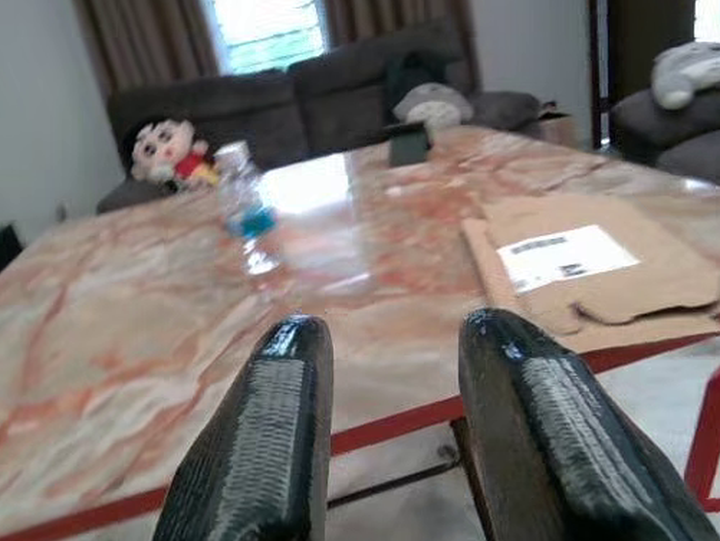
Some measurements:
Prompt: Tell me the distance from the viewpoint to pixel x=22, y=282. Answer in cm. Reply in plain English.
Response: The distance between the lens and pixel x=22, y=282 is 80.8 centimetres.

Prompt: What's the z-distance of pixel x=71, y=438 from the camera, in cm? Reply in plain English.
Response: The distance between the lens and pixel x=71, y=438 is 40.4 centimetres.

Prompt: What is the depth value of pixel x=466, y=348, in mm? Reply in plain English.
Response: Relative to the camera, pixel x=466, y=348 sits at a depth of 98 millimetres.

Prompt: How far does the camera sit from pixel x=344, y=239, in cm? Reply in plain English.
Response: The camera sees pixel x=344, y=239 at a depth of 67.9 centimetres.

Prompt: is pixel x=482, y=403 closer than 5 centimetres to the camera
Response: no

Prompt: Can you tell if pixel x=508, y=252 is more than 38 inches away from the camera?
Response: no

